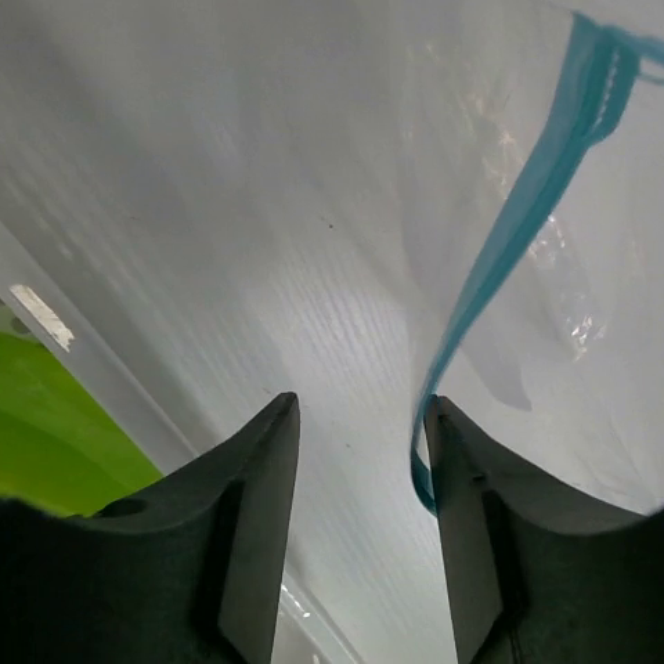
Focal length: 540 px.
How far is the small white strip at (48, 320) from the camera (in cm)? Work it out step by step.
Real span ≈ 2.6 cm
Edges: (16, 285), (69, 343)
Span in the image = √((69 − 16)² + (343 − 285)²) = 79 px
Depth = focal length × real span ÷ span in the image = 540 × 2.6 ÷ 79 = 17.8 cm
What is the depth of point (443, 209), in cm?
23.3
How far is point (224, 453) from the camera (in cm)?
9.9
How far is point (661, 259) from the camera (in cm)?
29.0
